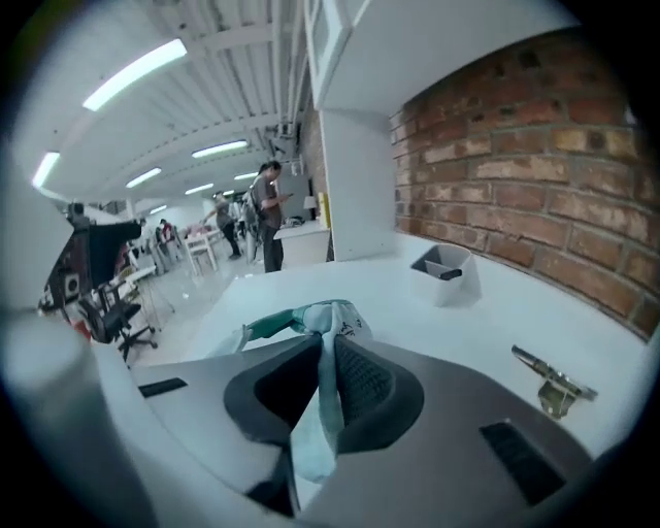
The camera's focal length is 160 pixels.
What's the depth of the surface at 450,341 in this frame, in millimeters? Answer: 184 mm.
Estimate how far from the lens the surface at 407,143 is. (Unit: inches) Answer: 17.7 in.
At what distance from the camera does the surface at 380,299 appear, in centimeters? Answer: 31.6 cm.
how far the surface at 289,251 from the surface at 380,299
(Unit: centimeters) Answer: 118.4 cm.
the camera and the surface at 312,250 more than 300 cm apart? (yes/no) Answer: No.
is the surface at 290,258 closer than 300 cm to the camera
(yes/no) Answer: Yes.
